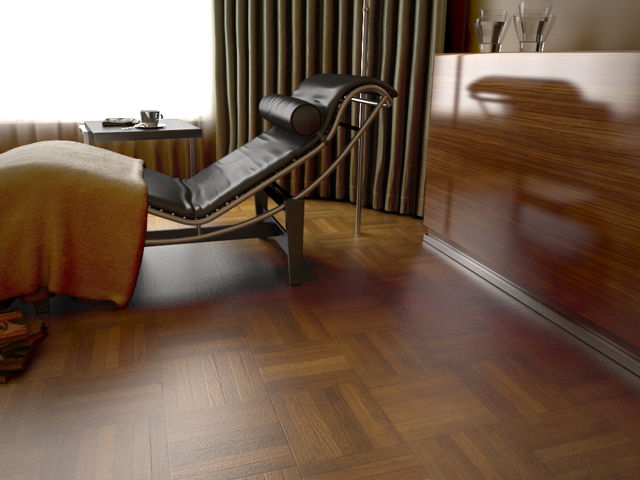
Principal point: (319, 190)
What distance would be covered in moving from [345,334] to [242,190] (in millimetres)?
651

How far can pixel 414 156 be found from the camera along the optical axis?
305 centimetres

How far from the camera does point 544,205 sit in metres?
1.88

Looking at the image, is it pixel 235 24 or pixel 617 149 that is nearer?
pixel 617 149

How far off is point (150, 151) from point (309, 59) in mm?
1232

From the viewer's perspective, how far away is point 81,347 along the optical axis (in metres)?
1.66

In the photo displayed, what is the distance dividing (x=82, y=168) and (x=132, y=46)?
188 centimetres

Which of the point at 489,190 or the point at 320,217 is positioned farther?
the point at 320,217

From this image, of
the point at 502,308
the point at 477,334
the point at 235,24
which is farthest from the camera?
the point at 235,24

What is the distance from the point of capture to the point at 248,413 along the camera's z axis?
53.7 inches

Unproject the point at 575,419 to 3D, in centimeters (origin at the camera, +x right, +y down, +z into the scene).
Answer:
(63, 57, 137)

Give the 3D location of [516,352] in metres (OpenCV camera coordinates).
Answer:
(0.60, 0.49, 1.68)

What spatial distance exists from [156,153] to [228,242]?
1.31 m

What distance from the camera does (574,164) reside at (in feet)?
5.70

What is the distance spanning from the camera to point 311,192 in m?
3.49

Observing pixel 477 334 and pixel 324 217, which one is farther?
pixel 324 217

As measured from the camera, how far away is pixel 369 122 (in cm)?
212

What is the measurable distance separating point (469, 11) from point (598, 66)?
1.49 meters

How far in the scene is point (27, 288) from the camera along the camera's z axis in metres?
1.80

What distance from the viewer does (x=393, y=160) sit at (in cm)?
311

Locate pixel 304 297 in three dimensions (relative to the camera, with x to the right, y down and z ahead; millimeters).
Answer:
(-59, 397, 2039)

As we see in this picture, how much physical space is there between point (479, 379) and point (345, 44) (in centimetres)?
218

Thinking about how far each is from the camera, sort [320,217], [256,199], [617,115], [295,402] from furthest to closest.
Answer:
[320,217] > [256,199] > [617,115] > [295,402]
